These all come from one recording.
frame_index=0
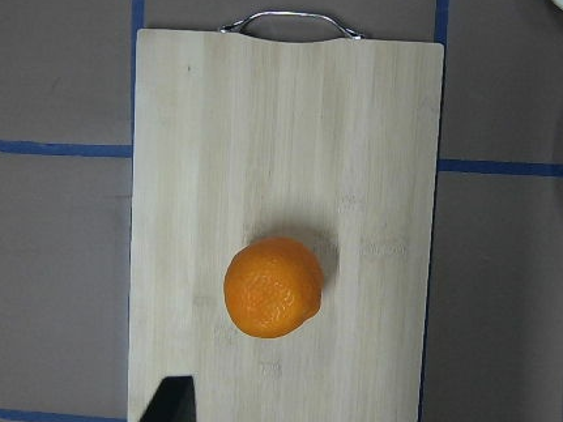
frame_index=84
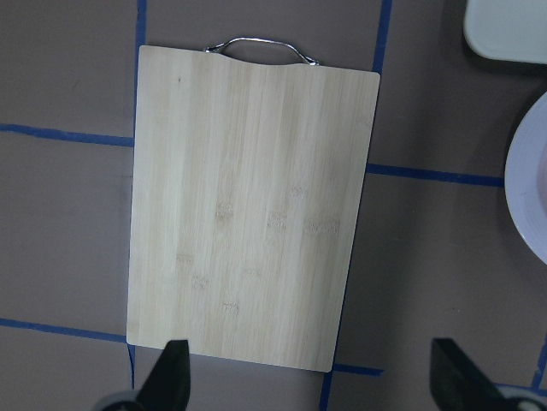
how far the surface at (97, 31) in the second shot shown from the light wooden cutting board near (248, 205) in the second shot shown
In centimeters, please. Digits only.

23.6

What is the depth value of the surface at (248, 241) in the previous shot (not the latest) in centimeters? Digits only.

49.7

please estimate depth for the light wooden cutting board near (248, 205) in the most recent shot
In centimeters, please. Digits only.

42.5

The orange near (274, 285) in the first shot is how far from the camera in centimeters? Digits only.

42.5

